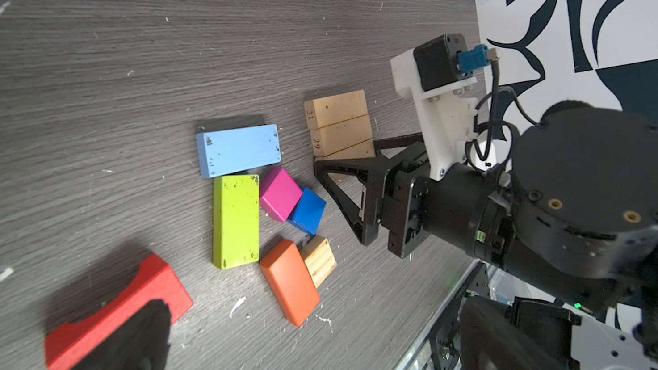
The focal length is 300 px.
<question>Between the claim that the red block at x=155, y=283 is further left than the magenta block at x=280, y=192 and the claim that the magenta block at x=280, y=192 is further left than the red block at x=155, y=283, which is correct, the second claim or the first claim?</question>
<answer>the first claim</answer>
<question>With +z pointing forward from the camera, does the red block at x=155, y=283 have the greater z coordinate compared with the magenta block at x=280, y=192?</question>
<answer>no</answer>
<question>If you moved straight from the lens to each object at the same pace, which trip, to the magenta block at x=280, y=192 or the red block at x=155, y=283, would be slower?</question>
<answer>the magenta block</answer>
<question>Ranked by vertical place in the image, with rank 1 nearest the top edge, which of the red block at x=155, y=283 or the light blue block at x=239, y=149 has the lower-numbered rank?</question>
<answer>the light blue block</answer>
